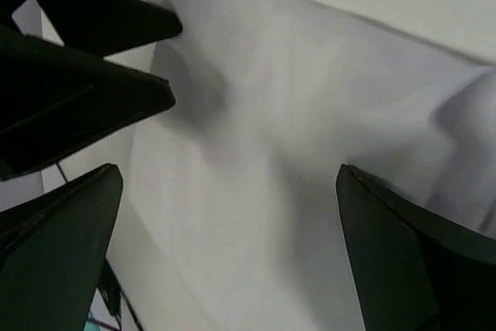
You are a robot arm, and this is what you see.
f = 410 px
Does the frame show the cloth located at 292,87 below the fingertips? No.
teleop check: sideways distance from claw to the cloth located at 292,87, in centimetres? Right 2.9 cm.
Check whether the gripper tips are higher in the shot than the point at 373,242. Yes.
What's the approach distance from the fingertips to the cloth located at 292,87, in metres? Approximately 0.064 m.
